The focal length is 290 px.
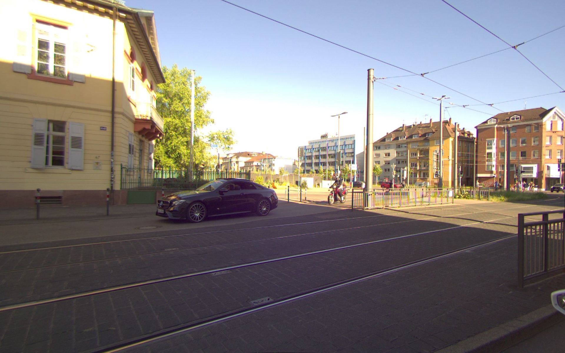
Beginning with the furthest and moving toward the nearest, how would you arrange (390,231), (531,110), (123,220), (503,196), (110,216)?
(531,110) > (503,196) > (110,216) > (123,220) > (390,231)

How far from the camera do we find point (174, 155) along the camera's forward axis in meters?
64.9

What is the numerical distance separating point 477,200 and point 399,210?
9.88 meters

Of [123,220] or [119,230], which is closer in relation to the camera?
[119,230]

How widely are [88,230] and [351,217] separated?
7980mm

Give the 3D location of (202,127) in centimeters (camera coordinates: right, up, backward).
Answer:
(-1474, 878, -5186)

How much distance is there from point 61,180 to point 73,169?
0.64m

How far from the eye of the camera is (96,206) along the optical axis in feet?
41.3

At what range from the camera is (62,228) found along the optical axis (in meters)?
7.83

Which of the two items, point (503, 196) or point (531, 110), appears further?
point (531, 110)

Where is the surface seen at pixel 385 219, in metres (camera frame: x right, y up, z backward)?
(3.48, -1.33, -9.97)

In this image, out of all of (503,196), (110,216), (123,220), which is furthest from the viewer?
(503,196)

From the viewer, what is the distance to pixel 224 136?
62.3 m

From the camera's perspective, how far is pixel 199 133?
5898 cm

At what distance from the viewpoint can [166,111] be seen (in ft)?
186

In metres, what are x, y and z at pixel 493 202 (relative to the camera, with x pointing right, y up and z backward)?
(12.96, -1.42, -17.96)

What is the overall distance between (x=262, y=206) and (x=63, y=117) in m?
9.69

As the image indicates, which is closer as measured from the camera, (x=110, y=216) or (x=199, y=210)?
(x=199, y=210)

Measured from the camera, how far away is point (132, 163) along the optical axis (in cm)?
1659

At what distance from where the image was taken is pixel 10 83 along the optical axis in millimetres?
11786

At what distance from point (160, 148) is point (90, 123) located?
143ft

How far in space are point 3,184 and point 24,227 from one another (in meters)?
5.62

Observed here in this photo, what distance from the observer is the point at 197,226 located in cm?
806
